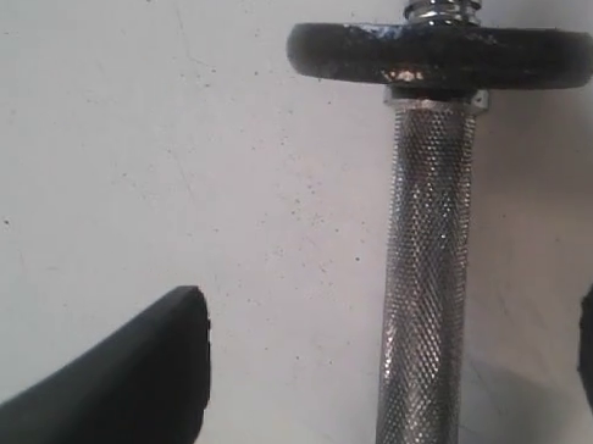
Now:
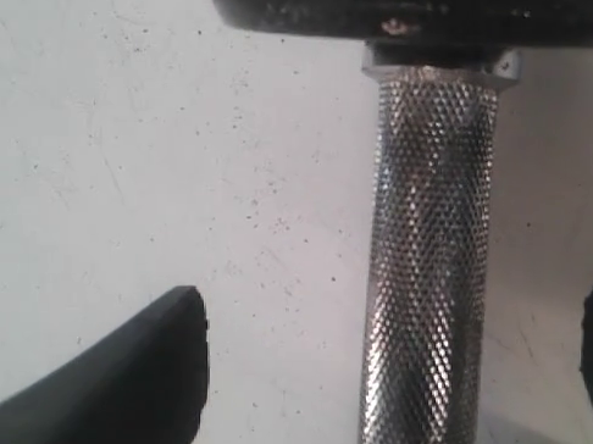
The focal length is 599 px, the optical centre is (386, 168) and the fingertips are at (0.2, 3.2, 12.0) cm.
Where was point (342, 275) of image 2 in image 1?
[364, 255]
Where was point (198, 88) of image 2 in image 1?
[254, 114]
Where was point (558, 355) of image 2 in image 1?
[527, 311]
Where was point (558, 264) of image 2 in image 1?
[526, 244]
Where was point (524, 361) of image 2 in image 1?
[501, 317]
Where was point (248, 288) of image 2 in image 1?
[292, 267]
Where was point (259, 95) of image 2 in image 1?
[301, 120]
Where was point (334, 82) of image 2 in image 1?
[358, 109]
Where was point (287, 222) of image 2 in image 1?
[322, 216]
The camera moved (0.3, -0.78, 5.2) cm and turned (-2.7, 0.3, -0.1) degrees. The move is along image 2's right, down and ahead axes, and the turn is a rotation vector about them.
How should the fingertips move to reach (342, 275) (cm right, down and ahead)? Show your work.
Match in image 1: (364, 255)
Lens distortion: small
Without the rotation = (364, 255) rotated by (2.7, -0.3, 0.1) degrees = (361, 226)
Shift in y = 226 - 275 = -49 px
Pixels from centre = 226 - 168 = 58 px
Depth = (focal length * move down - pixels from centre * move ahead) / shift = (599 * (-0.78) - 58 * 5.2) / (-49) = (-467.22 - 301.6) / (-49) = -768.82 / (-49) = 15.7 cm
Right of the camera = (x - centre x) * depth / focal length = (342 - 386) * 15.7 / 599 = -1.2 cm
Down from the camera = (y - centre y) * depth / focal length = (275 - 168) * 15.7 / 599 = 2.8 cm
From the fingertips = (right, down, depth) - fingertips = (-1.2, 2.8, 15.7) - (0.2, 3.2, 12.0) = (-1.4, -0.4, 3.7) cm
Between the fingers? no
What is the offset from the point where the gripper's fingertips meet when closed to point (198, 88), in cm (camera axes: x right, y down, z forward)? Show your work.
Match in image 1: (254, 114)
Lens distortion: small
Without the rotation = (254, 114) rotated by (2.7, -0.3, 0.1) degrees = (250, 85)
Shift in x = 250 - 198 = 52 px
Pixels from centre = 250 - 386 = -136 px
Depth = (focal length * move right - pixels from centre * move ahead) / shift = (599 * 0.3 - (-136) * 5.2) / 52 = (179.7 - (-707.2)) / 52 = 886.9 / 52 = 17.1 cm
Right of the camera = (x - centre x) * depth / focal length = (198 - 386) * 17.1 / 599 = -5.4 cm
Down from the camera = (y - centre y) * depth / focal length = (88 - 168) * 17.1 / 599 = -2.3 cm
From the fingertips = (right, down, depth) - fingertips = (-5.4, -2.3, 17.1) - (0.2, 3.2, 12.0) = (-5.6, -5.5, 5.1) cm
Between the fingers? no
